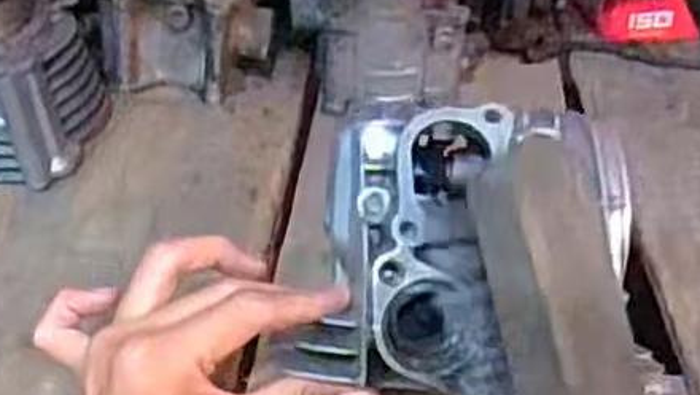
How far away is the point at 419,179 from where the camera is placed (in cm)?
39.9

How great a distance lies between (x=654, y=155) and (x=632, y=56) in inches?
5.17

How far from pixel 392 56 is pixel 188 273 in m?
0.311

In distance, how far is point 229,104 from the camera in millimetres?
688

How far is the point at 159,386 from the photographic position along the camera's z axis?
34.9 cm

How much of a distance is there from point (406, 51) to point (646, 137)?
0.161m

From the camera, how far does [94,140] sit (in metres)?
0.634

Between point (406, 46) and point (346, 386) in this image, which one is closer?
point (346, 386)

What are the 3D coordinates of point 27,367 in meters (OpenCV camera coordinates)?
(-0.150, 0.079, 0.458)

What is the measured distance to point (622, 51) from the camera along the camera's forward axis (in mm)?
776

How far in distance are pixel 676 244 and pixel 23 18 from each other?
390mm

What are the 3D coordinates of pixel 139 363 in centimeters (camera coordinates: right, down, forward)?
(-7.4, 5.8, 34.8)

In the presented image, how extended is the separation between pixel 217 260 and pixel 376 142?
0.081 meters

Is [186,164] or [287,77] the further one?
[287,77]

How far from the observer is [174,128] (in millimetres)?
658

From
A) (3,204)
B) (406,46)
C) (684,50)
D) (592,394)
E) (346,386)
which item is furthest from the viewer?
(684,50)

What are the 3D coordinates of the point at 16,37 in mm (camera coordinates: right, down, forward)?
(-192, -93, 580)

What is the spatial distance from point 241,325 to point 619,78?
0.456 m

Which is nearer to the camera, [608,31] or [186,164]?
[186,164]

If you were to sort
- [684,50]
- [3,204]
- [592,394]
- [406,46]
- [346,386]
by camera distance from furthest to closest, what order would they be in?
1. [684,50]
2. [406,46]
3. [3,204]
4. [346,386]
5. [592,394]

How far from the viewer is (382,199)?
0.382m

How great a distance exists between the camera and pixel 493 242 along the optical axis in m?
0.325

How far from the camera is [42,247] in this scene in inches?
21.32
